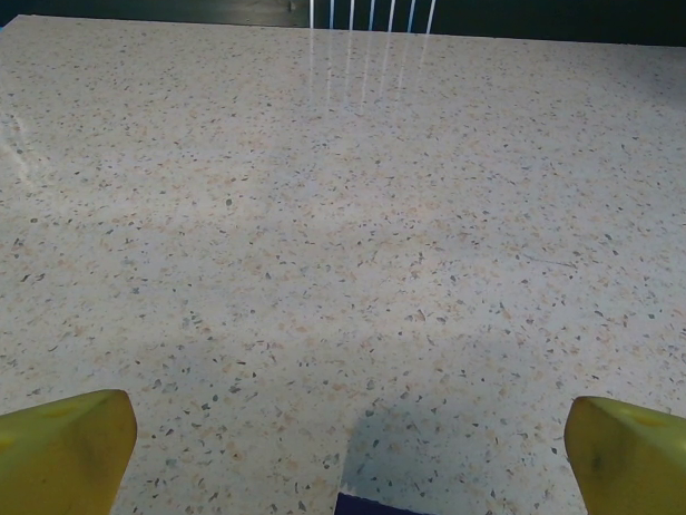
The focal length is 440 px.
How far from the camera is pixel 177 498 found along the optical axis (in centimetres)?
14.3

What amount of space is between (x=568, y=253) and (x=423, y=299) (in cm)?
8.9

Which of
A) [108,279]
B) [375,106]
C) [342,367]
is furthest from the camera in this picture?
[375,106]

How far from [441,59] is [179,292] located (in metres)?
0.305

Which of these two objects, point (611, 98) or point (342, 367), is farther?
point (611, 98)

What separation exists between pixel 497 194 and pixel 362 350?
0.446 feet

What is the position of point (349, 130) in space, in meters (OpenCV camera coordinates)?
(0.004, -0.086, 0.294)

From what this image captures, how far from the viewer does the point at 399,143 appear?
0.288m

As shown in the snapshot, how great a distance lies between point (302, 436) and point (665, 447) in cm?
11.8

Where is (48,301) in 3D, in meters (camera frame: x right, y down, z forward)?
(-0.131, 0.020, 0.191)

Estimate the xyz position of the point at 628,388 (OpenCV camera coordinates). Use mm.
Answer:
(119, 55, 179)

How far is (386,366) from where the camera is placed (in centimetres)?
18.0

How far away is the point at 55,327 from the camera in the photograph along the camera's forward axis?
7.18 inches

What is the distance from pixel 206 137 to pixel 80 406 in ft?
0.746

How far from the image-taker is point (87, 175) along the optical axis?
0.249m

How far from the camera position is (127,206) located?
0.233 meters

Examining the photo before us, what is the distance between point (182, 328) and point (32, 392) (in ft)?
0.190

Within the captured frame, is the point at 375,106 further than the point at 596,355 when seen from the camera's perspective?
Yes

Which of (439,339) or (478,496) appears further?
(439,339)

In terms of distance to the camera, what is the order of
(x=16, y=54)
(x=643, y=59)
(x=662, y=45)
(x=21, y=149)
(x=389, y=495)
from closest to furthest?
(x=389, y=495) → (x=21, y=149) → (x=16, y=54) → (x=643, y=59) → (x=662, y=45)

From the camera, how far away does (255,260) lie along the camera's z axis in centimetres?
21.4

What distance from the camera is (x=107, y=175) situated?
250mm

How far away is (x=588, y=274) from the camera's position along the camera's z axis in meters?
0.220
